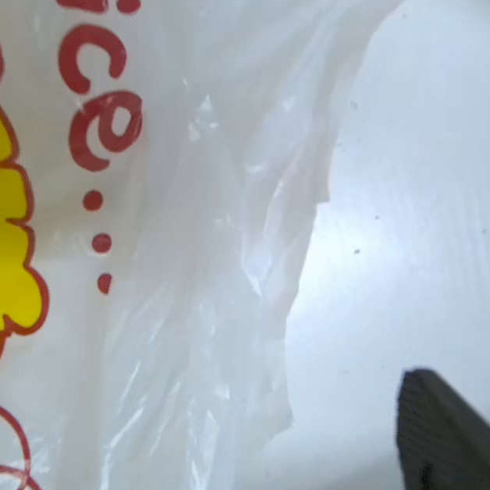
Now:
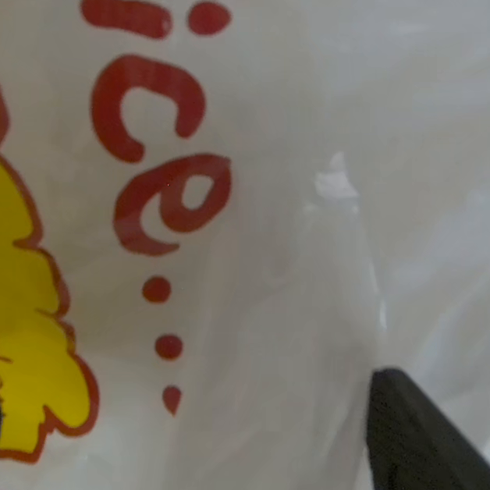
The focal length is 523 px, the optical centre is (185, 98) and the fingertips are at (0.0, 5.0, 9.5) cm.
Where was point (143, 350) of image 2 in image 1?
[84, 247]
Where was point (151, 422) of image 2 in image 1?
[90, 304]
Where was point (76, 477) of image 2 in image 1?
[31, 364]
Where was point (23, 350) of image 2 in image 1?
out of view
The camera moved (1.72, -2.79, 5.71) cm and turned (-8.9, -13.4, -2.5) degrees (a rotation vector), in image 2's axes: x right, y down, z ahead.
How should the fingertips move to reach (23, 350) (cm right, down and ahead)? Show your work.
Same point in image 1: out of view, so can't triangulate
Depth ≈ 12.0 cm
Right of the camera ≈ -3.7 cm
Down from the camera ≈ 5.4 cm
From the fingertips = (right, down, depth) − fingertips = (-3.7, 5.4, 12.0) − (0.0, 5.0, 9.5) = (-3.7, 0.4, 2.5) cm
Between the fingers? no
